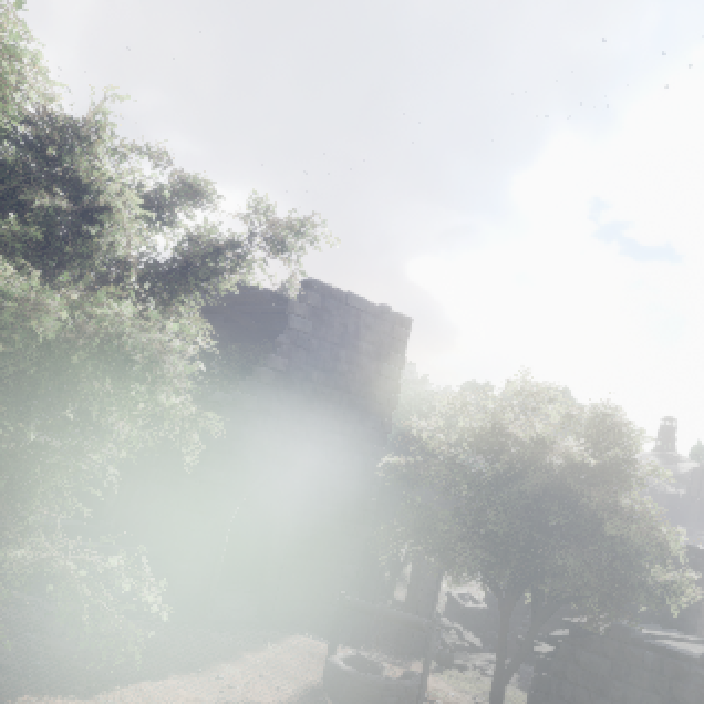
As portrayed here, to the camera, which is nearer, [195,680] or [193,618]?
[195,680]

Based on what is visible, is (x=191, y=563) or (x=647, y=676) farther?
(x=191, y=563)

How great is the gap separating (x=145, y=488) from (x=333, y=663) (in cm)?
937

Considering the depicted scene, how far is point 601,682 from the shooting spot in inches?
590

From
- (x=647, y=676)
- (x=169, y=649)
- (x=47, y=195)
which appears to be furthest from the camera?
(x=647, y=676)

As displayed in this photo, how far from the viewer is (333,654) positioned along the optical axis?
14.2 meters

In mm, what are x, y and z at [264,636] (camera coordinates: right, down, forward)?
(-2026, 6691, 15918)

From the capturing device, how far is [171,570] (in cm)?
1800

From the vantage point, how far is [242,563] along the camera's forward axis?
25.1 metres

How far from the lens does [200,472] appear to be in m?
18.2

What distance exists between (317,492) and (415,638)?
7.88m

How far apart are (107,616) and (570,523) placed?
12.3 metres

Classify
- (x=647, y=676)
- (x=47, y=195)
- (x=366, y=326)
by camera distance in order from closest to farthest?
(x=47, y=195) → (x=647, y=676) → (x=366, y=326)

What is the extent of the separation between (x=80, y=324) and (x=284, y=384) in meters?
15.2

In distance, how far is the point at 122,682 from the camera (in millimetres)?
10566

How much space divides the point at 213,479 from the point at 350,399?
16.2 feet

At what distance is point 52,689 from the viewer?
9454 mm

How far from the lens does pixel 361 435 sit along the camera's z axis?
2143 centimetres

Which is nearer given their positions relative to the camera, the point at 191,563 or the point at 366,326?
the point at 191,563

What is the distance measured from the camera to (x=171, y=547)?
60.5 ft

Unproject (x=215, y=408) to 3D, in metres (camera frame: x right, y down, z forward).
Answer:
(-3.55, 1.61, 18.57)

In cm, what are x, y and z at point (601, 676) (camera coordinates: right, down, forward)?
(558, 734, 1504)

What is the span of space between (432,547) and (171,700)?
278 inches
